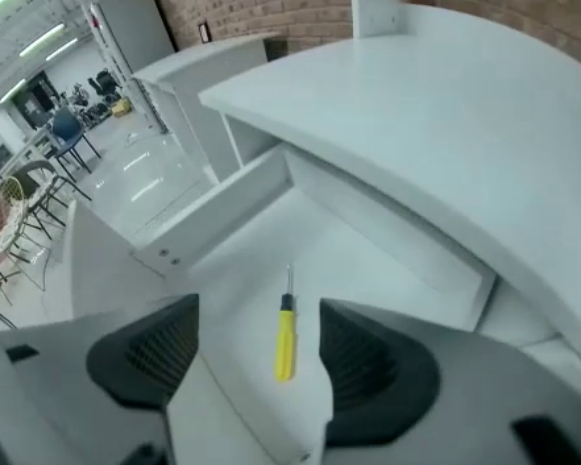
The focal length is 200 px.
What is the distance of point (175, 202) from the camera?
3.961 ft

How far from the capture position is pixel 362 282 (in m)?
0.25

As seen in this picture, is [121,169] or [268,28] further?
[121,169]

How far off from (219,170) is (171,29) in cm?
172.2

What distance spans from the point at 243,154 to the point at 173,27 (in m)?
2.11

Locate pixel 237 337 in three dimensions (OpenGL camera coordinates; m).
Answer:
(-0.063, -0.135, -0.236)

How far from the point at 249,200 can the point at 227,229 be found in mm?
61

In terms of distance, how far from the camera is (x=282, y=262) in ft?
0.93

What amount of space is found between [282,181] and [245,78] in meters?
0.18

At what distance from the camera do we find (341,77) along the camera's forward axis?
16.6 centimetres

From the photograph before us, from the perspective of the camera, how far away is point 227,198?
0.28 metres

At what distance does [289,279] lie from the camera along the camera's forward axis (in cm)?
26.9

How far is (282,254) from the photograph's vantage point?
0.29 meters

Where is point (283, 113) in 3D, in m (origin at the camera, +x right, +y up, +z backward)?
(-0.003, 0.090, -0.136)

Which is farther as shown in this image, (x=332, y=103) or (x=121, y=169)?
(x=121, y=169)

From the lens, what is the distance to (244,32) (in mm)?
759

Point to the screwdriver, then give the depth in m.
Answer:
(283, 344), 0.215 m

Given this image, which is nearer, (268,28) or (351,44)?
(351,44)
